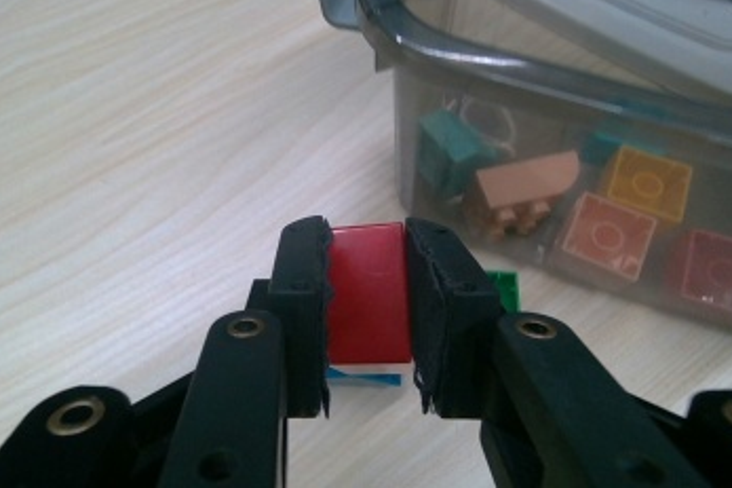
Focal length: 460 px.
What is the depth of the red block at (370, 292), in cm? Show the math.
Physical size ≈ 3.2 cm
Opposite edges: (370, 224), (370, 362)
Size in pixels = 362 - 224 = 138 px
Depth = focal length × physical size / size in pixels = 460 × 3.2 / 138 = 10.7 cm
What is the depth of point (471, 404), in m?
0.081
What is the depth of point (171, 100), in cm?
28.5
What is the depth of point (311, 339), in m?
0.079
